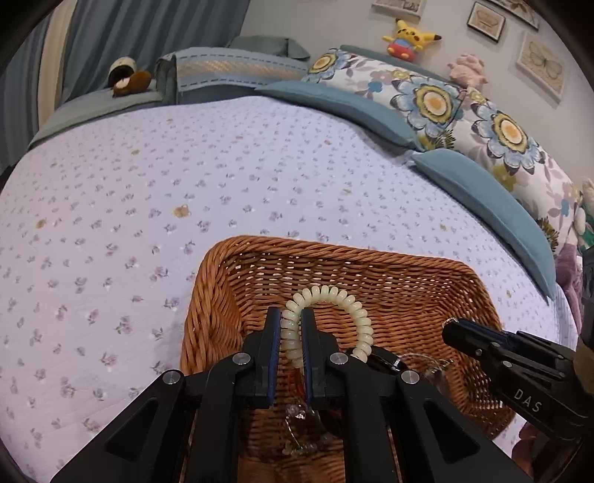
Input: Depth of the surface at (x=250, y=140) from the viewer?
Output: It's 44.5 cm away.
Input: Depth of the surface at (x=172, y=149) from the viewer?
Output: It's 35.3 cm away.
Input: Depth of the surface at (x=248, y=155) from the viewer?
Output: It's 39.1 cm away.
Input: Depth of the surface at (x=274, y=323) from the viewer?
Output: It's 10.4 cm away.
